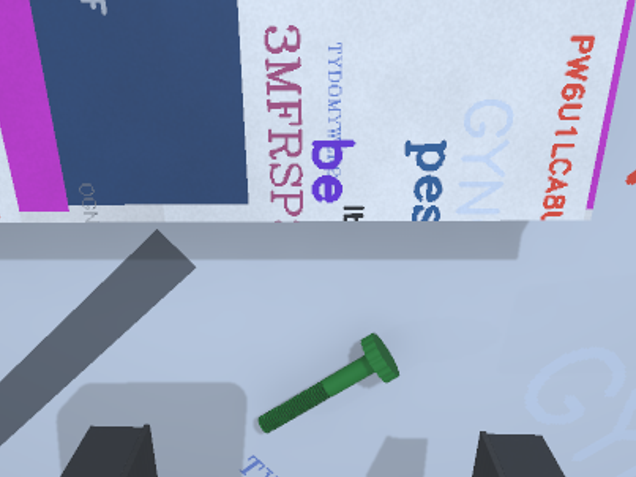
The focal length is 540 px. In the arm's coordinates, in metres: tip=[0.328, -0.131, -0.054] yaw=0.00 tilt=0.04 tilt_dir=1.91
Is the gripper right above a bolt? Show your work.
Bolt: pixel (335, 383)
Going straight down, the gripper lands at: (316, 371)
Gap right in the picture ≈ 0.006 m
Gap up in the picture ≈ 0.002 m
Picture right, in the arm's axes = (cos(yaw), sin(yaw)) = (cos(0.00), sin(0.00)) = (1.000, 0.000)
Picture up, in the arm's axes = (-sin(yaw), cos(yaw)) = (0.000, 1.000)
Move = gap right × picture right + gap up × picture up = 0.006 × (1.000, 0.000) + 0.002 × (0.000, 1.000) = (0.006, 0.002) m
New position = tip + move = (0.328, -0.131) + (0.006, 0.002) = (0.334, -0.129) m
Distance to move = √(0.006² + 0.002²) = 0.006 m
Lined up (within 0.02 m)? 0.006 < 0.02, so yes
